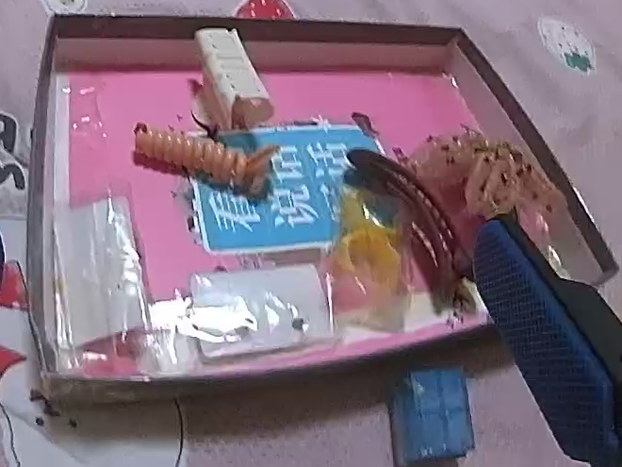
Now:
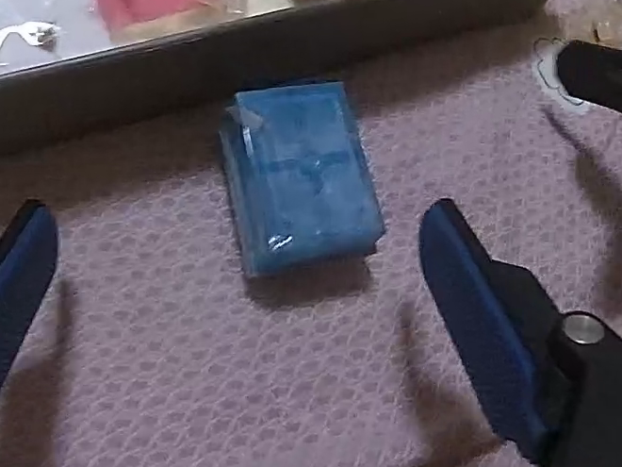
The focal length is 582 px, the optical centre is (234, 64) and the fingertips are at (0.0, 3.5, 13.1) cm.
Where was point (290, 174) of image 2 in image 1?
[433, 417]
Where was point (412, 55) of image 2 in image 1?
[497, 341]
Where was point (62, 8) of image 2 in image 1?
[306, 305]
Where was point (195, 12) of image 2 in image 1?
[381, 313]
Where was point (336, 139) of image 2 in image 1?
[458, 399]
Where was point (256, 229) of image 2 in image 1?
[411, 444]
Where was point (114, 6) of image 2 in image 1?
[334, 304]
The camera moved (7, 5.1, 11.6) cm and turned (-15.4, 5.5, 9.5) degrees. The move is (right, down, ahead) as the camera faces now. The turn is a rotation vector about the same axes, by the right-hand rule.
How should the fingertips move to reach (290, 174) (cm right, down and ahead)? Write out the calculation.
Match in image 1: (433, 417)
Lens distortion: too large to triangulate
Estimated depth: about 12.5 cm
Right of the camera = (x - centre x) * depth / focal length = (290 - 234) * 12.5 / 582 = 1.2 cm
Down from the camera = (y - centre y) * depth / focal length = (174 - 64) * 12.5 / 582 = 2.4 cm
Offset = (right, down, depth) - fingertips = (1.2, 2.4, 12.5) - (0.0, 3.5, 13.1) = (1.2, -1.1, -0.6) cm
Between the fingers? maybe
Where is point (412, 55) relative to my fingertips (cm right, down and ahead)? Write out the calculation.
Match in image 1: (497, 341)
Lens distortion: too large to triangulate
Estimated depth: about 18.4 cm
Right of the camera: about 5.8 cm
Down from the camera: about -0.3 cm
Offset = (right, down, depth) - fingertips = (5.8, -0.3, 18.4) - (0.0, 3.5, 13.1) = (5.8, -3.8, 5.3) cm
Between the fingers? no
